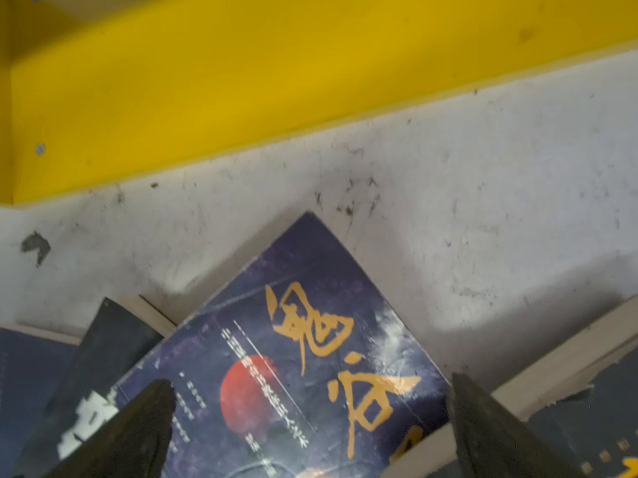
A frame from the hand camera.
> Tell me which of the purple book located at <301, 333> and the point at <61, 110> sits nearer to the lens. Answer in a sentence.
The purple book located at <301, 333> is the nearer one.
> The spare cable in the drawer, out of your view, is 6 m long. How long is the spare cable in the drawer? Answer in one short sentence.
The spare cable is 6 m long.
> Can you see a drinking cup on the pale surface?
No, there is no drinking cup in view.
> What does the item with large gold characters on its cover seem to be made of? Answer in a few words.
Paper or card
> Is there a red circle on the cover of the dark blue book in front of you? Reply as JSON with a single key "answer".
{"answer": "yes"}
